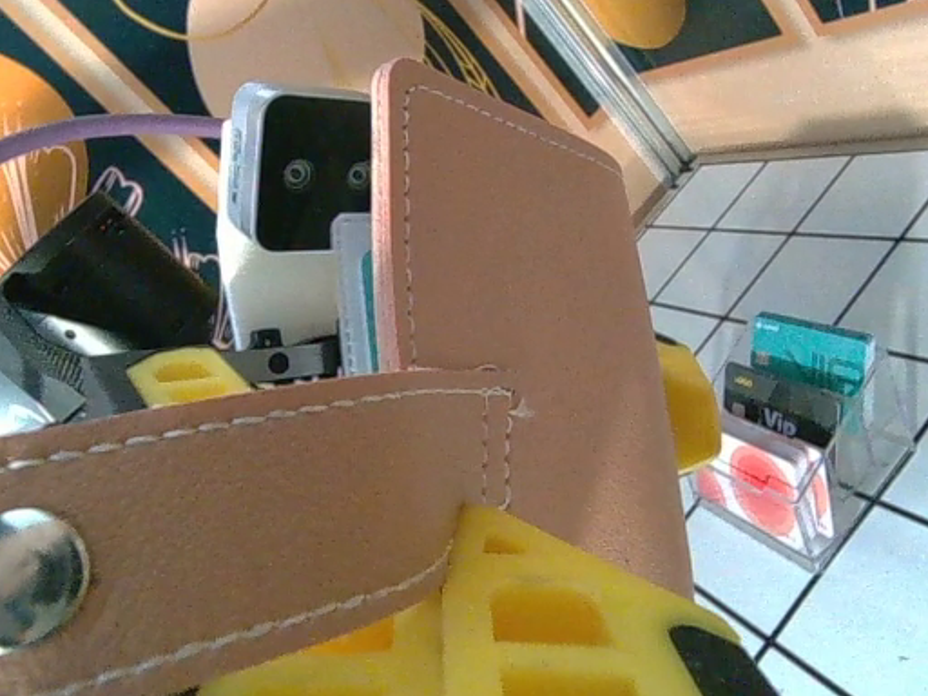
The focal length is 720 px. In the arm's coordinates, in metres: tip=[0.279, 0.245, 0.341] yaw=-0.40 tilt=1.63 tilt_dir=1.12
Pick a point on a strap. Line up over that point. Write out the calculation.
Strap: pixel (207, 517)
Spot straight below the gripper: below the image
Gap right in the image ≈ 0.004 m
Gap up in the image ≈ -0.029 m (as if seen from straight overhead; perspective puts the point's pixel above the landing spot)
Image right, in the arm's axes = (cos(yaw), sin(yaw)) = (cos(-0.40), sin(-0.40)) = (0.921, -0.389)
Image up, in the arm's axes = (-sin(yaw), cos(yaw)) = (0.389, 0.921)
Move = gap right · image right + gap up · image up = 0.004 · (0.921, -0.389) + (-0.029) · (0.389, 0.921) = (-0.008, -0.028) m
Target = tip + move = (0.279, 0.245) + (-0.008, -0.028) = (0.271, 0.217) m
Length of the move = √((-0.008)² + (-0.028)²) = 0.029 m
Lined up before moving (within 0.02 m)? 0.029 ≥ 0.02, so no
